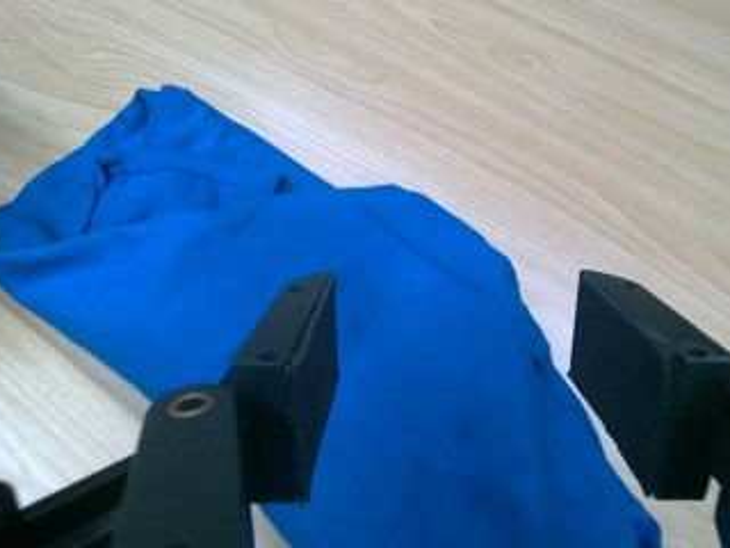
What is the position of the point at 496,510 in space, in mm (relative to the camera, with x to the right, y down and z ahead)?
(43, 78, 160)

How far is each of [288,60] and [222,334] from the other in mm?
167

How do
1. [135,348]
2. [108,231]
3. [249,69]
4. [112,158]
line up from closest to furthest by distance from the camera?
[135,348], [108,231], [112,158], [249,69]

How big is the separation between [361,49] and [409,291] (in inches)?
6.37

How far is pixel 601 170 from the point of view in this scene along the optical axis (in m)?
0.24

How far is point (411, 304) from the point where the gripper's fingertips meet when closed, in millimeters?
82

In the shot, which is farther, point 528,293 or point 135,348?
point 528,293

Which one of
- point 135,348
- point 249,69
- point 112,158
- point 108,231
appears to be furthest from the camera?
point 249,69

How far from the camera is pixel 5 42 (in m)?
0.28

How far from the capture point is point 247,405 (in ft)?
0.23

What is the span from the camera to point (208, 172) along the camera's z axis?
21.9 centimetres

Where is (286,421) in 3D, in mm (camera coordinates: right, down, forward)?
(-11, 20, 69)

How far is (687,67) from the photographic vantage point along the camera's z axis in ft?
0.93

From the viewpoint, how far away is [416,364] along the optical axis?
18.2 centimetres

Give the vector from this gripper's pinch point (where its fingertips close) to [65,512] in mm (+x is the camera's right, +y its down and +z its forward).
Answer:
(-54, 21, -50)

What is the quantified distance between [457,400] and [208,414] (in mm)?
126

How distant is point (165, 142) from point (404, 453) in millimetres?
164

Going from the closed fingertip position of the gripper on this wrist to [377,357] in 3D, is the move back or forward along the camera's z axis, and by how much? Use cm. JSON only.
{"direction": "forward", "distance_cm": 7.2}

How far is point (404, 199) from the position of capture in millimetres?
217

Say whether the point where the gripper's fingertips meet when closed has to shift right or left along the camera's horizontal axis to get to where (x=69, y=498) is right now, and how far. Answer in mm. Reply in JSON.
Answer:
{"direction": "left", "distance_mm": 54}

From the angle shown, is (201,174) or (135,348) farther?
(201,174)

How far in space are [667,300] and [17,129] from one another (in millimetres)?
316

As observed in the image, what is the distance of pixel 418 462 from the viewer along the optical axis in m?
0.17

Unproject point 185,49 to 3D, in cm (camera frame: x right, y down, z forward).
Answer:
(-9.7, -12.3, 28.0)

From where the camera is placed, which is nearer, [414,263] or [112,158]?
[414,263]

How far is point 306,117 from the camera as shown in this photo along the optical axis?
25.8cm
